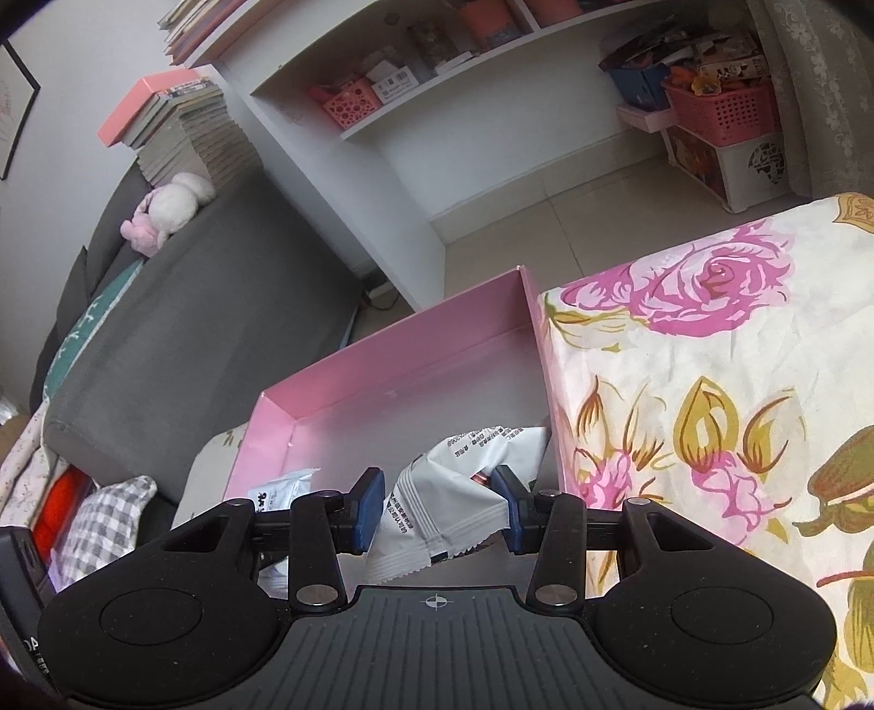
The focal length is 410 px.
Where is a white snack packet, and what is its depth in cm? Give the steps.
Pixel: (435, 514)
Endpoints: (425, 454), (479, 543)
Apparent span = √((479 - 425)² + (543 - 454)²) = 104 px
Physical span ≈ 3.3 cm
Depth = focal length × physical span / apparent span = 410 × 3.3 / 104 = 13.0 cm
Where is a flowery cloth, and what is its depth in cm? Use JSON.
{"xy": [711, 371], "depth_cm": 17.9}
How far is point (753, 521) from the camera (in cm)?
12.6
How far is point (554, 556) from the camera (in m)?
0.07
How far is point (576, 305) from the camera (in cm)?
26.3
